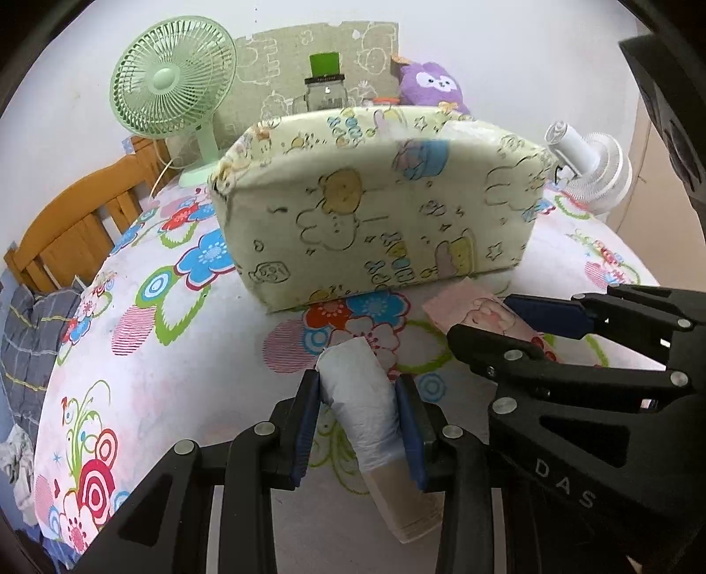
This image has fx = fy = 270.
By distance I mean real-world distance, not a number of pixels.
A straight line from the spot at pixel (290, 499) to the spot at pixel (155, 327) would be 16.8 cm long.
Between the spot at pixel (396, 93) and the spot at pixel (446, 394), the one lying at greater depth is the spot at pixel (396, 93).
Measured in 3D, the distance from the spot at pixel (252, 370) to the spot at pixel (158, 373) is 7.7 cm.
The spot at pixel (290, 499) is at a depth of 10.1 cm.
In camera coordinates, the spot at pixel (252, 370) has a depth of 14.9 cm.
